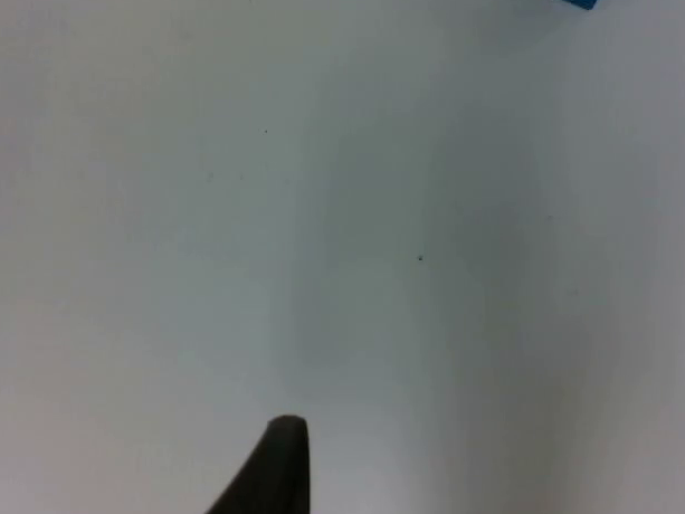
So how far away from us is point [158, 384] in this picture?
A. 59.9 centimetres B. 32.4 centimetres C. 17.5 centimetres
B.
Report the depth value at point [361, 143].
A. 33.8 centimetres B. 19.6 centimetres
A.
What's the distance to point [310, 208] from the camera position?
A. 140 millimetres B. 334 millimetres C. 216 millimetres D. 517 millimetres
B.
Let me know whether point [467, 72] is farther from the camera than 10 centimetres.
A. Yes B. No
A.
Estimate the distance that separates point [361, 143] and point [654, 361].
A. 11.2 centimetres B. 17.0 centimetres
B.
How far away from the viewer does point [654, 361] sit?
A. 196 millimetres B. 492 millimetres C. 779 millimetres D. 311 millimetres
D.
